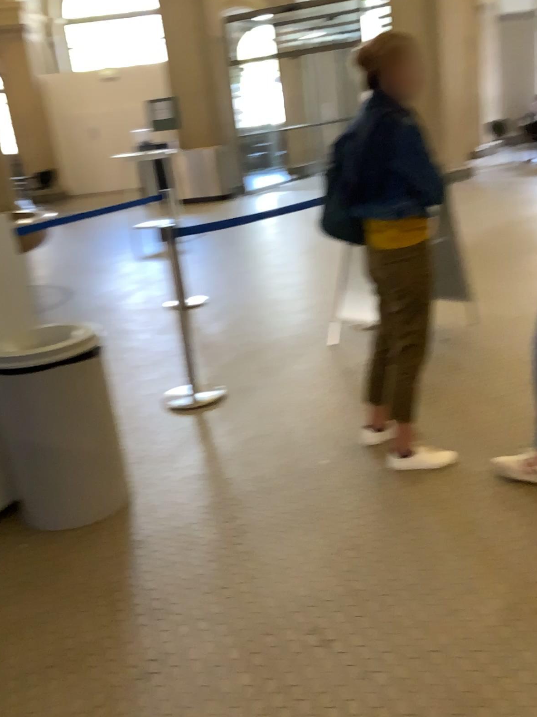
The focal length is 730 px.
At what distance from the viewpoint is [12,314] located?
309cm

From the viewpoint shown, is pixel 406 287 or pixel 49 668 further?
pixel 406 287

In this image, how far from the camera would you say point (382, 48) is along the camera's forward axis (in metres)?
2.56

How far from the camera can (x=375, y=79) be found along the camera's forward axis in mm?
2596

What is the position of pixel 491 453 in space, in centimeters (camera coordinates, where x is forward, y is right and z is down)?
(303, 94, 40)

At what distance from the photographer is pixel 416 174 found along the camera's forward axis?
2.70 m

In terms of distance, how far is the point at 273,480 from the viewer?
9.97 feet

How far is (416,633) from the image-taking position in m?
2.06

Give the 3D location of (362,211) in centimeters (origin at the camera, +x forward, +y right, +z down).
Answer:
(279, 36, -56)

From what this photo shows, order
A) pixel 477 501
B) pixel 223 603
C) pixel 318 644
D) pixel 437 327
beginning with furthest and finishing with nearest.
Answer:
pixel 437 327
pixel 477 501
pixel 223 603
pixel 318 644

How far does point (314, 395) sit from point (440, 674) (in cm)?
210

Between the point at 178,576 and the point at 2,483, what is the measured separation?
0.99 metres

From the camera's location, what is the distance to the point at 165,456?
11.2 ft

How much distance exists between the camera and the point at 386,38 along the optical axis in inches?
102

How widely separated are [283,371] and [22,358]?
1891 millimetres

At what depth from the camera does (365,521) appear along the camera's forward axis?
2656 millimetres

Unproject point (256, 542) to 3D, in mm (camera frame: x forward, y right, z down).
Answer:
(2616, -41, 660)

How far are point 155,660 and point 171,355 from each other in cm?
284

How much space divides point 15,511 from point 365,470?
1471 millimetres

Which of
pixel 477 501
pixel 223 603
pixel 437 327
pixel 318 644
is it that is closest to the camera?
pixel 318 644

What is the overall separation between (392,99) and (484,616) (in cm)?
176

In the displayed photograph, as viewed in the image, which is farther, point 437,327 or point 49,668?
point 437,327
